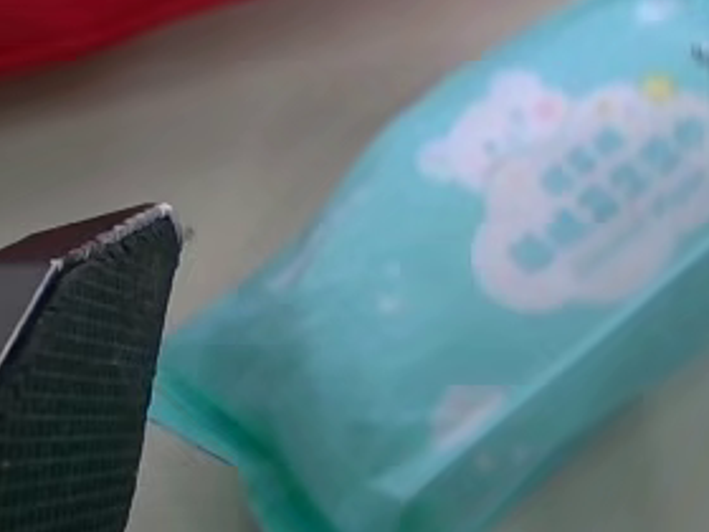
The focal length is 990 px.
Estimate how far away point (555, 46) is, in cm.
13.9
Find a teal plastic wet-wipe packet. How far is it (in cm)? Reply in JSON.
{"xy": [593, 196], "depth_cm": 12.2}
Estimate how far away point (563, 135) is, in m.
0.13
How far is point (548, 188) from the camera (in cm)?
12.3
